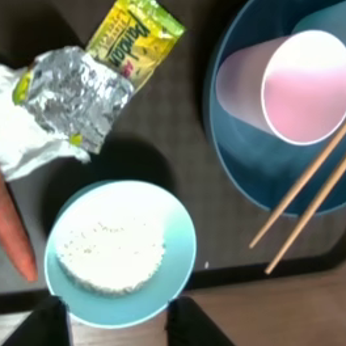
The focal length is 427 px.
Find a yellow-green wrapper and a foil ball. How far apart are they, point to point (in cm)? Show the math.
Yellow-green wrapper: pixel (136, 29), depth: about 33.4 cm
Foil ball: pixel (73, 94), depth: about 30.6 cm
Difference across the image: about 7.3 cm
Depth difference = 33.4 - 30.6 = 2.8 cm
Straight-line distance = sqrt(difference across the image^2 + depth difference^2) = sqrt(7.3^2 + 2.8^2) = 7.8 cm
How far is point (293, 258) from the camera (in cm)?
42.9
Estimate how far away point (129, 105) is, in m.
0.347
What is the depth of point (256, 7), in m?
0.339
